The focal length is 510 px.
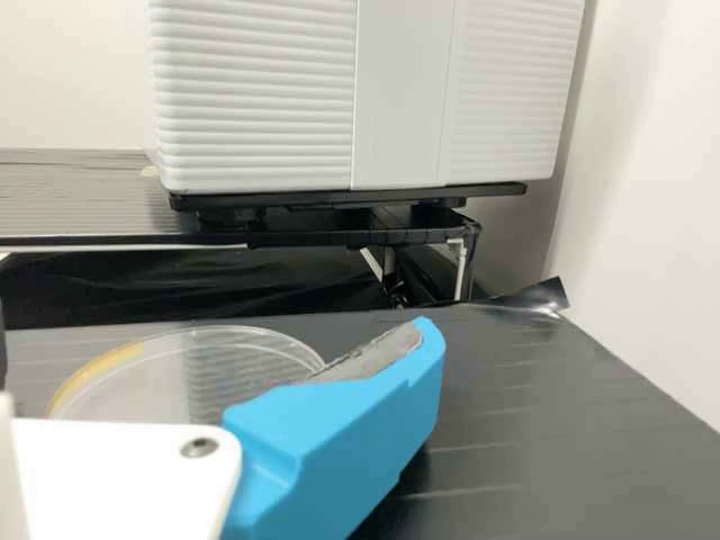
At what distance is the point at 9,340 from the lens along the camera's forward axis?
0.717ft

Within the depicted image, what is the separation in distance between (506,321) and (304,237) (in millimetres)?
209

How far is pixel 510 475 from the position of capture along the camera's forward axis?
145 millimetres

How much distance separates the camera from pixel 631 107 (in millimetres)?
370

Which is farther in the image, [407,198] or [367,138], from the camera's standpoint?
[407,198]

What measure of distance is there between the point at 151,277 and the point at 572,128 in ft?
1.993

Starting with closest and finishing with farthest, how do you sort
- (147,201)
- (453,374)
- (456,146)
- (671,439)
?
(671,439) → (453,374) → (456,146) → (147,201)

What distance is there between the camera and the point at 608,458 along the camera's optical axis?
15.4cm

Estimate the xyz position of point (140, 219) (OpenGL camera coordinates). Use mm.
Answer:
(-186, 42, -432)

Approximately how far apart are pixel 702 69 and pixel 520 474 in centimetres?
29.8

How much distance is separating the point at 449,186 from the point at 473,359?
9.65 inches

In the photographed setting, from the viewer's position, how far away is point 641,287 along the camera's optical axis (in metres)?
0.374

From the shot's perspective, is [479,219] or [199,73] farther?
[479,219]

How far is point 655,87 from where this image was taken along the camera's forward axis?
35.0cm

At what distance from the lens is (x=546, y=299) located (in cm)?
26.0

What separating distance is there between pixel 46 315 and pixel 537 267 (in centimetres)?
59.7

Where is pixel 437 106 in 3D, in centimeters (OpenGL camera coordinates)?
(5.6, 11.9, -37.0)

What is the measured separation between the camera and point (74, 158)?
2.593 feet

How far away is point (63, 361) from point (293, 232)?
228 mm

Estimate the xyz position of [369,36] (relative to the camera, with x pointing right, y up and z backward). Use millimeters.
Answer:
(6, 152, -334)

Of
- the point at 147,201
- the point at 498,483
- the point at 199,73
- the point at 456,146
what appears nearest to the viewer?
the point at 498,483

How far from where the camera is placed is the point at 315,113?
0.341 metres

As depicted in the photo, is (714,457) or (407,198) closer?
(714,457)
